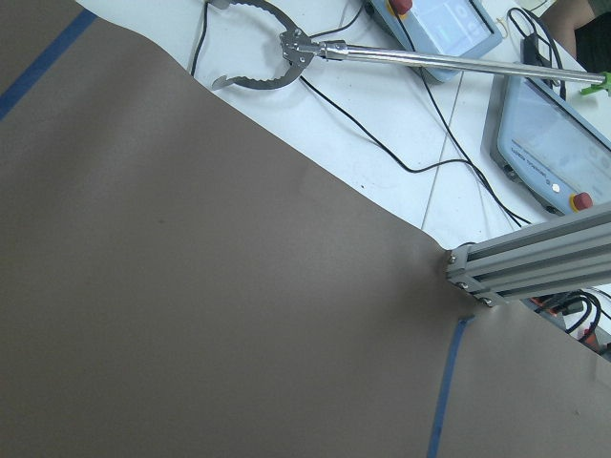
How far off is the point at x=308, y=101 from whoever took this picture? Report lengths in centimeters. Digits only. 54.5
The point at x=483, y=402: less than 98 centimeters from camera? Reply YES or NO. YES.
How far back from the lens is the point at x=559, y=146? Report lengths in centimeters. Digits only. 74.6
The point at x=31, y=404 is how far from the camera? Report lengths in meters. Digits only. 0.246
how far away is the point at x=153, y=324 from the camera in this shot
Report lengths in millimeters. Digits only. 288
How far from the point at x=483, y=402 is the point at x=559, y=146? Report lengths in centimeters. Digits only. 52.4
